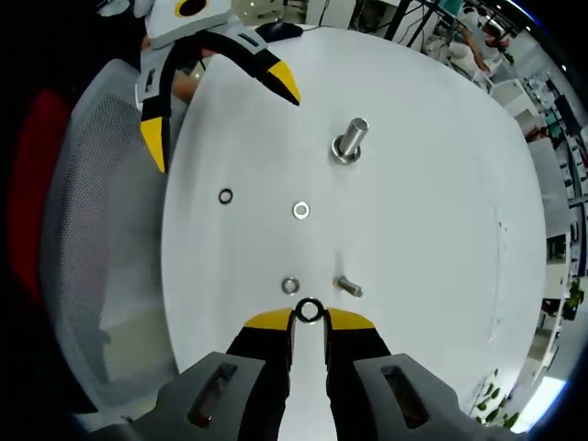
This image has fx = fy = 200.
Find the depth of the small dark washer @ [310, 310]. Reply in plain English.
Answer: Looking through the camera, the small dark washer @ [310, 310] is about 201 mm away.
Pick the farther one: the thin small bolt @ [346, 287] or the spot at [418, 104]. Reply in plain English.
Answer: Comparing how far the thin small bolt @ [346, 287] and the spot at [418, 104] are from the camera, the farther is the spot at [418, 104].
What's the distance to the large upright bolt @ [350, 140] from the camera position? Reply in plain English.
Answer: From where the picture was taken, the large upright bolt @ [350, 140] is about 184 mm away.
